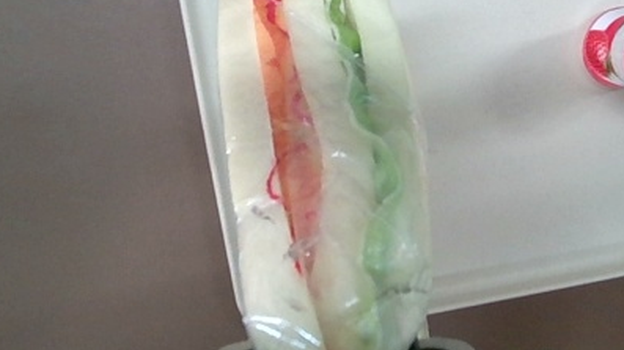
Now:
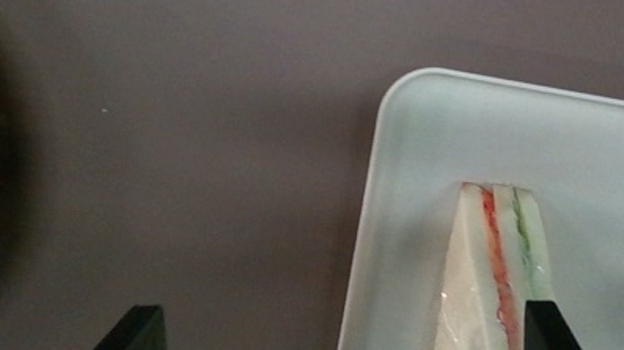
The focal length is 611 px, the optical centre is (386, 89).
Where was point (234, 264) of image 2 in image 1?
[81, 185]
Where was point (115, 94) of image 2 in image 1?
out of view
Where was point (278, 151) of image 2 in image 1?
[83, 45]
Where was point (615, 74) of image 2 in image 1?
out of view
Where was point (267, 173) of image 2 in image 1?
[80, 73]
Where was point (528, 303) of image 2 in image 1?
on the gripper
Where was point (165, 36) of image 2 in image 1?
out of view
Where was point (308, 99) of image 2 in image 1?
out of view
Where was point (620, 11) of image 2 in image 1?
out of view
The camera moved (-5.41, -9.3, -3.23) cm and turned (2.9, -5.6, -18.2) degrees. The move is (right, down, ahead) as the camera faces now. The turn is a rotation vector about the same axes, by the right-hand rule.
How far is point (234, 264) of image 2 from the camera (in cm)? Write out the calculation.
Match in image 1: (81, 185)
Lens distortion: small
Without the rotation = (81, 185) rotated by (-2.9, 5.6, 18.2) degrees = (132, 124)
Parallax in y = 124 - 264 = -140 px
Pixels from centre = 124 - 89 = 35 px
Depth = (focal length * move down - pixels from centre * move ahead) / parallax = (611 * (-9.3) - 35 * (-3.23)) / (-140) = (-5682.3 - (-113.05)) / (-140) = -5569.25 / (-140) = 39.8 cm
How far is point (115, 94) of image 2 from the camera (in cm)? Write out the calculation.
Match in image 1: out of view, so can't triangulate
Depth by eye ~ 38.3 cm
